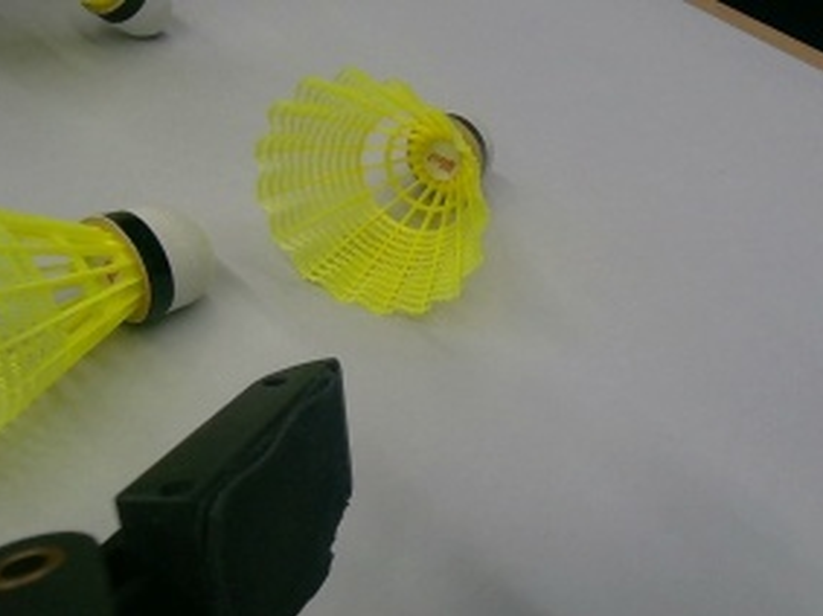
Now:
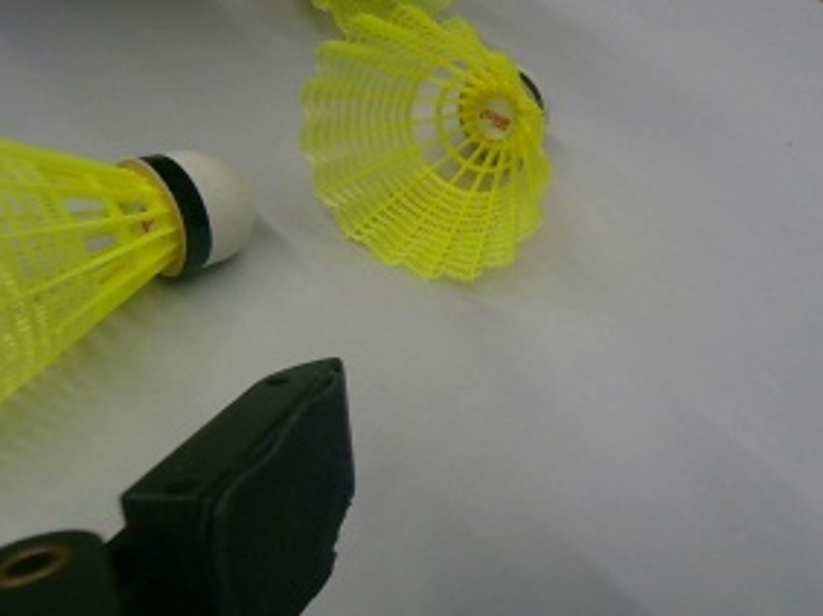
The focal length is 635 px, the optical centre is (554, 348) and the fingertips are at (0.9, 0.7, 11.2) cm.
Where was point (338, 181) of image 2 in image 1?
[294, 226]
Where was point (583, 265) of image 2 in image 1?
[528, 295]
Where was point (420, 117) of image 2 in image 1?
[369, 164]
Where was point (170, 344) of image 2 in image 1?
[137, 386]
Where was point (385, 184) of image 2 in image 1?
[338, 227]
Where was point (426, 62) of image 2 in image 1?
[371, 114]
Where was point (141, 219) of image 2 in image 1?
[106, 271]
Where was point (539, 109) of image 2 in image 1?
[481, 151]
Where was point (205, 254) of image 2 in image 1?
[168, 300]
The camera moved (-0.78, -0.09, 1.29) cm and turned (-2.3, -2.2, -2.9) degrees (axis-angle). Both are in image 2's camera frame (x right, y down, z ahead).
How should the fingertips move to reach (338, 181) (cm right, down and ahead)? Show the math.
Same point in image 1: (294, 226)
Lens distortion: small, but the shift is too small to rely on once the turn is undone
Estimated depth ≈ 16.6 cm
Right of the camera = (x - centre x) · depth / focal length = (338 - 554) · 16.6 / 635 = -5.6 cm
Down from the camera = (y - centre y) · depth / focal length = (181 - 348) · 16.6 / 635 = -4.4 cm
Offset = (right, down, depth) - fingertips = (-5.6, -4.4, 16.6) - (0.9, 0.7, 11.2) = (-6.5, -5.1, 5.4) cm
Would closing now pinch that exact spot? no
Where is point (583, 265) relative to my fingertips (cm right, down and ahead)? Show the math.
Same point in image 1: (528, 295)
Lens distortion: small
Without the rotation = (528, 295) rotated by (2.3, 2.2, 2.9) degrees = (556, 269)
Shift in x = 556 - 583 = -27 px
Pixels from centre = 556 - 554 = 2 px
Depth = (focal length · move right - pixels from centre · move ahead) / shift = (635 · (-0.78) - 2 · 1.29) / (-27) = (-495.3 - 2.58) / (-27) = -497.88 / (-27) = 18.4 cm
Right of the camera = (x - centre x) · depth / focal length = (583 - 554) · 18.4 / 635 = 0.8 cm
Down from the camera = (y - centre y) · depth / focal length = (265 - 348) · 18.4 / 635 = -2.4 cm
Offset = (right, down, depth) - fingertips = (0.8, -2.4, 18.4) - (0.9, 0.7, 11.2) = (-0.1, -3.1, 7.2) cm
Would closing now pinch that exact spot? no
